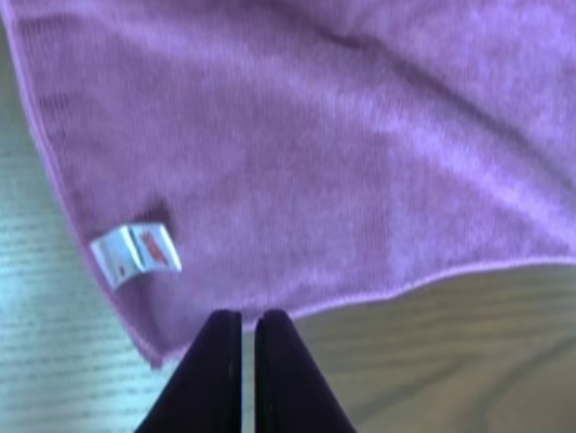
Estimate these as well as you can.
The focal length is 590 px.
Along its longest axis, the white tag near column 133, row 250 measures 3 cm.
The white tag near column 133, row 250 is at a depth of 24 cm.
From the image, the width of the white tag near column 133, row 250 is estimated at 2 cm.
